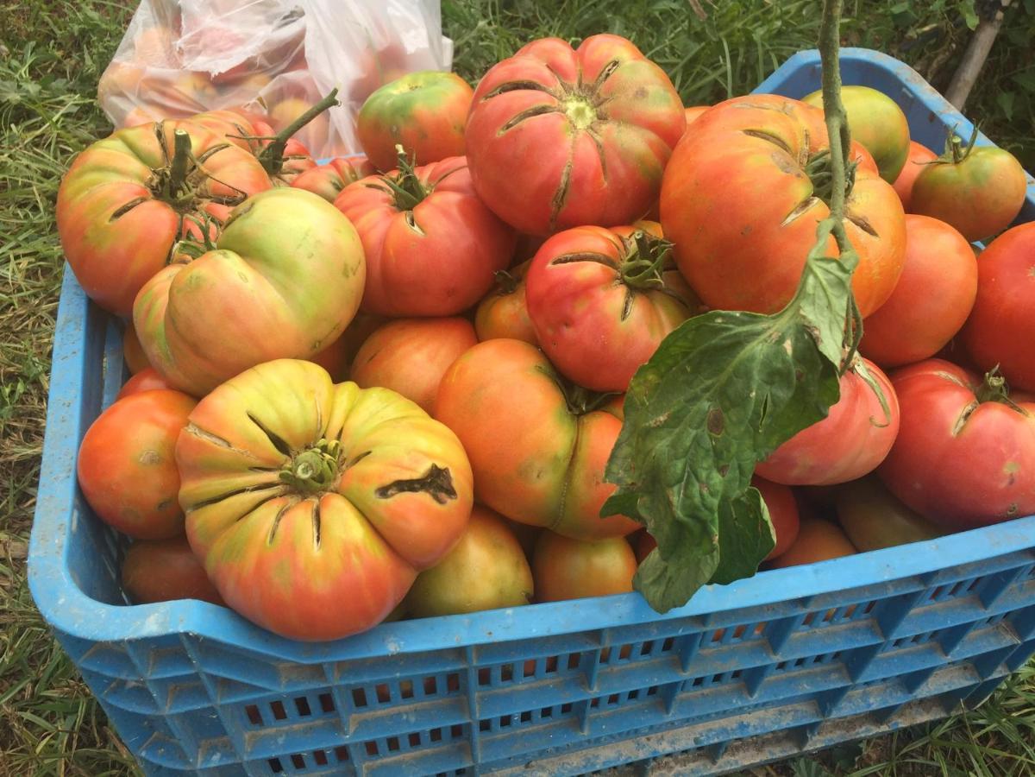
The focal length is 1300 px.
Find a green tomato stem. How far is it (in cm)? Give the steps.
Position in the image: (289, 131)
Endpoints: (263, 167), (335, 89)
Size in pixels = √((335 - 263)² + (167 - 89)²) = 106 px
True size ≈ 5.9 cm
Distance = focal length × true size / size in pixels = 1300 × 5.9 / 106 = 72.4 cm
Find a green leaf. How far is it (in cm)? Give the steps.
Position in the image: (723, 425)
Endpoints: (636, 586), (831, 223)
Size in pixels = √((831 - 636)² + (586 - 223)²) = 412 px
True size ≈ 15.4 cm
Distance = focal length × true size / size in pixels = 1300 × 15.4 / 412 = 48.6 cm
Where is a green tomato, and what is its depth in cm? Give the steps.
Position in the image: (875, 125)
Endpoints: (842, 87), (905, 162)
Size in pixels = √((905 - 842)² + (162 - 87)²) = 98 px
True size ≈ 5.1 cm
Distance = focal length × true size / size in pixels = 1300 × 5.1 / 98 = 67.7 cm
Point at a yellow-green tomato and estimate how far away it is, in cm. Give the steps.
Position in the image: (254, 291)
Endpoints: (148, 357), (355, 231)
Size in pixels = √((355 - 148)² + (357 - 231)²) = 242 px
True size ≈ 10.7 cm
Distance = focal length × true size / size in pixels = 1300 × 10.7 / 242 = 57.5 cm
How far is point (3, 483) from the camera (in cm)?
83.7
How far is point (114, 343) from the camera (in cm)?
68.4
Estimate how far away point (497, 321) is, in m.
0.623
